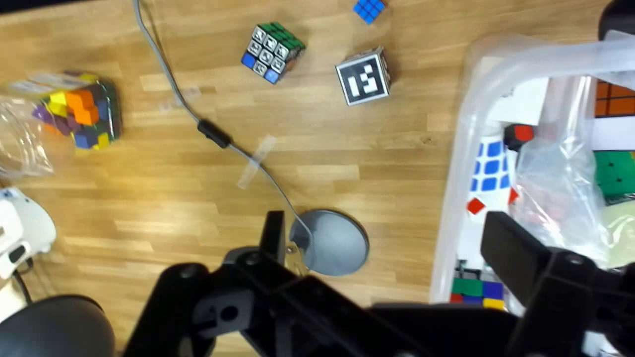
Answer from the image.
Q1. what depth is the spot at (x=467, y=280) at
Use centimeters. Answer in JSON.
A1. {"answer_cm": 39.0}

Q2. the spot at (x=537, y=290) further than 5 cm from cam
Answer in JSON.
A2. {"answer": true}

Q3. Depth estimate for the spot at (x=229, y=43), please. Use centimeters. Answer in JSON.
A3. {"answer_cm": 54.5}

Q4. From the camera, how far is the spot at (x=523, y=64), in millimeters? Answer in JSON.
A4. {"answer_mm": 209}

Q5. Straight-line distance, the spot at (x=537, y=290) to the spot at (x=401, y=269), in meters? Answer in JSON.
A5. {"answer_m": 0.588}

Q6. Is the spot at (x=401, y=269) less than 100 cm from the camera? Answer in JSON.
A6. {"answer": true}

